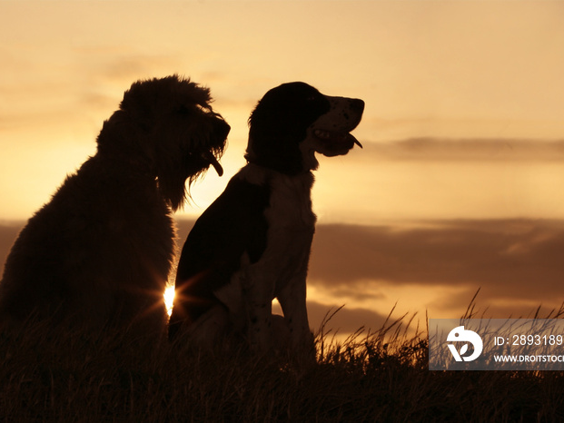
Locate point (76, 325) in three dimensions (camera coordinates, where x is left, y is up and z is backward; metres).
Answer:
(1.66, -0.92, -6.41)

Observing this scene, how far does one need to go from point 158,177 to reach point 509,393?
3.60 metres

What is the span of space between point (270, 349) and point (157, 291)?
1.13 metres

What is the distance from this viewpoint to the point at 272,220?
6.73 m

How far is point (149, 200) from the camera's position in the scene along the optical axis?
703cm

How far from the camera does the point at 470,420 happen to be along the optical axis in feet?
17.5

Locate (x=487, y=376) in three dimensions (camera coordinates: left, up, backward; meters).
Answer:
(-1.55, -1.25, -5.97)

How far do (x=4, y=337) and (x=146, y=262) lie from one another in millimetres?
1336

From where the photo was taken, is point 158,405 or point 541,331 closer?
point 158,405

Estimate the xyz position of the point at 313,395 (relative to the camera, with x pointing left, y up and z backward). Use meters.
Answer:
(-0.21, -1.24, -5.32)

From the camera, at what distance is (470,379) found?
604 cm

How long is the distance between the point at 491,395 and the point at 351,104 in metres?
2.96

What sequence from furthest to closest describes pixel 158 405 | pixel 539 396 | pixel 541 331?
pixel 541 331
pixel 539 396
pixel 158 405

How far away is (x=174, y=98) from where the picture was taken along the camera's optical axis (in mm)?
7442

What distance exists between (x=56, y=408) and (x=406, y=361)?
9.14 ft

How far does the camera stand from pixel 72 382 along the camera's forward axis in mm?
5252

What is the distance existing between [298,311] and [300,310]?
2 cm

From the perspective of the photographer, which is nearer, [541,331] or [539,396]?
[539,396]

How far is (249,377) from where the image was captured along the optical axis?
214 inches

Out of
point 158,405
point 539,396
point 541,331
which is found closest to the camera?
point 158,405

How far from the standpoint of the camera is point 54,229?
6609 millimetres

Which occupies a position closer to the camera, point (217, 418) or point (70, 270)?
point (217, 418)

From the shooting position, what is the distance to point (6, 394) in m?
4.99
